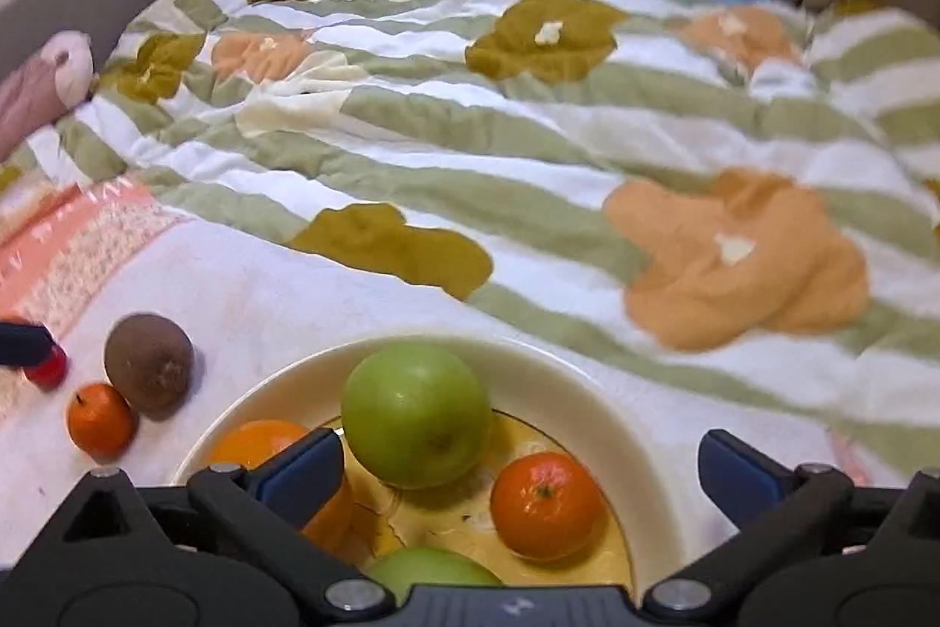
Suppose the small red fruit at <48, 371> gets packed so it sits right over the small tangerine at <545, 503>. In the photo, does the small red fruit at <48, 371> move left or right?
Right
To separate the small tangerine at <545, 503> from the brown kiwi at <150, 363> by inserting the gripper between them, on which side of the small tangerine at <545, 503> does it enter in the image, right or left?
Left
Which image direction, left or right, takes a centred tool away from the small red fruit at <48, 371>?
Right
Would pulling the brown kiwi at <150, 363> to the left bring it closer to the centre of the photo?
No
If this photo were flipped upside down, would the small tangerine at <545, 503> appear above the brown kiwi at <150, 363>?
Yes
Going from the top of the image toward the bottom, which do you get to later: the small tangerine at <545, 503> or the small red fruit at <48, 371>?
The small tangerine
